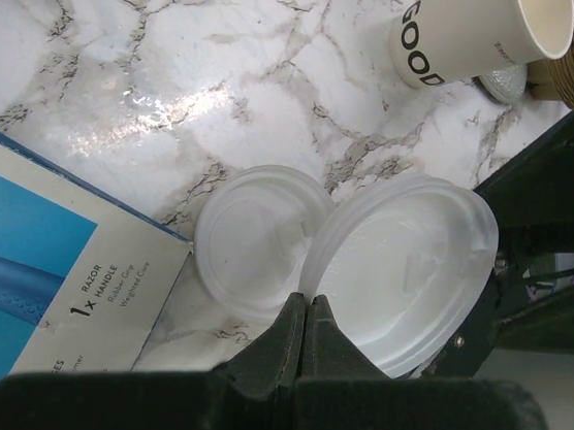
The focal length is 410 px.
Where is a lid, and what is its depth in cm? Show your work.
Pixel: (260, 221)
Edges: (223, 305), (288, 167)
Span in the image = sqrt((288 - 223)**2 + (305 - 167)**2) = 153 px
Physical span ~ 8.7 cm
Depth = focal length * physical span / span in the image = 410 * 8.7 / 153 = 23.3 cm
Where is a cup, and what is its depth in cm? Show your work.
Pixel: (444, 41)
Edges: (389, 43), (570, 43)
Span in the image = 570 - 389 = 181 px
Physical span ~ 12.8 cm
Depth = focal length * physical span / span in the image = 410 * 12.8 / 181 = 29.0 cm
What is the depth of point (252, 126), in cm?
24.9
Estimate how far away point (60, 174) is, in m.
0.160
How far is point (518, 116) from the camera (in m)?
0.460
